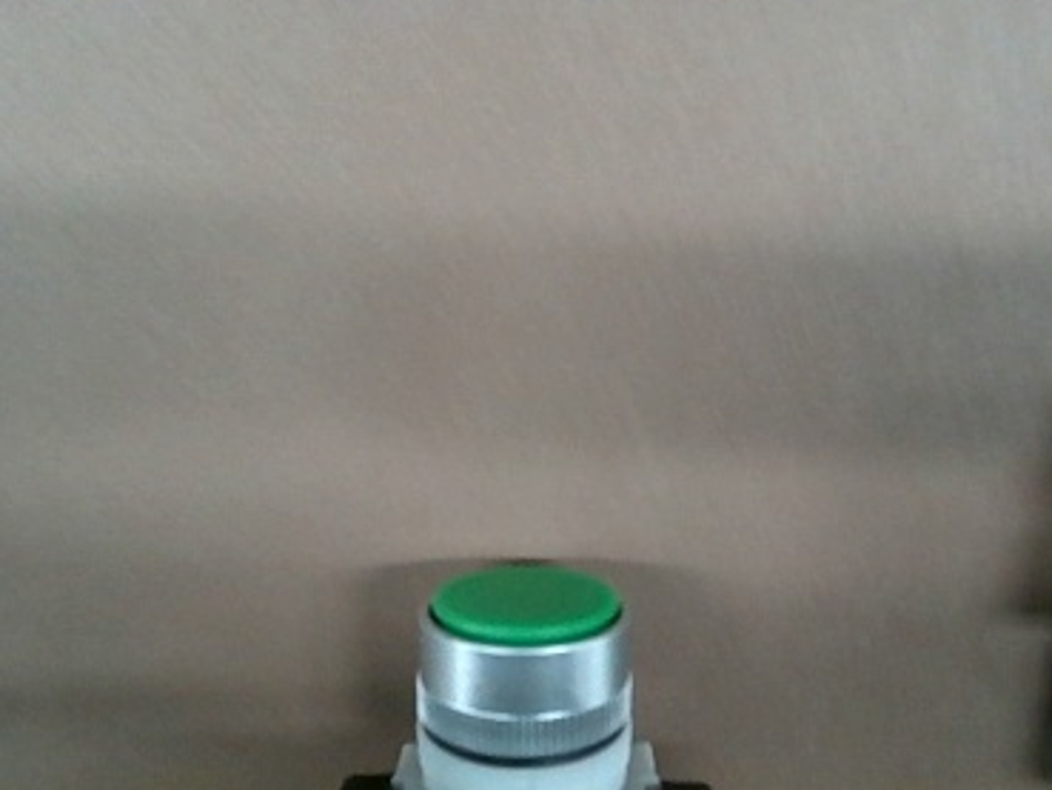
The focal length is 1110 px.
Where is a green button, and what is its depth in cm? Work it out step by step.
Location: (514, 603)
Edge pixels: (431, 606), (620, 606)
Apparent size = 620 - 431 = 189 px
Actual size ~ 2.4 cm
Distance = focal length * actual size / apparent size = 1110 * 2.4 / 189 = 14.1 cm
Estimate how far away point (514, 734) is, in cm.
13.2
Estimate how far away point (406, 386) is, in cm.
14.9
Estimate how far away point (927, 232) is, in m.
0.151
